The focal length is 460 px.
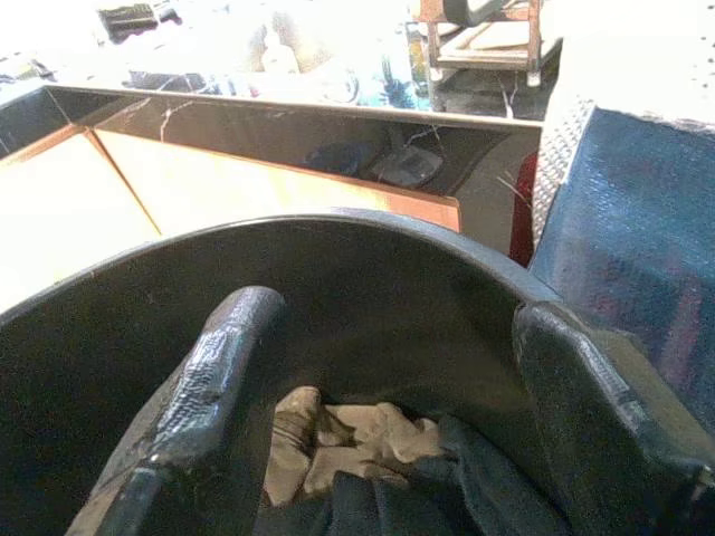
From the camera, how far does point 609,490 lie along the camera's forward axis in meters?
0.064

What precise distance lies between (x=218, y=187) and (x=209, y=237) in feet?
2.184

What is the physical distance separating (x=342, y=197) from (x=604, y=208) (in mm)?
387

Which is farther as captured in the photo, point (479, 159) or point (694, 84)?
point (479, 159)

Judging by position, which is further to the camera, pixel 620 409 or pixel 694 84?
pixel 694 84

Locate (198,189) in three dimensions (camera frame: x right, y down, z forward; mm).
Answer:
(-327, -162, 907)

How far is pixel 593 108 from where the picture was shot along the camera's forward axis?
0.266m

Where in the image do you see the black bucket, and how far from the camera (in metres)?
(369, 448), 0.273 metres

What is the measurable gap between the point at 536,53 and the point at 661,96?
8.89 inches

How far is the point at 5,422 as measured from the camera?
0.748 feet

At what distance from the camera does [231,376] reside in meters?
0.066

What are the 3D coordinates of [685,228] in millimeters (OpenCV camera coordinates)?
(178, -23, 246)

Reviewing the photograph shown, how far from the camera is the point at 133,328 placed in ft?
0.828

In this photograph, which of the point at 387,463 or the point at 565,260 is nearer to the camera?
the point at 387,463

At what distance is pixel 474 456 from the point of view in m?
0.216

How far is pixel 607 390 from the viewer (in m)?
0.065

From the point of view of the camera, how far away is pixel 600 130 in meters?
0.270

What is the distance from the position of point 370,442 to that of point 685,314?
204mm
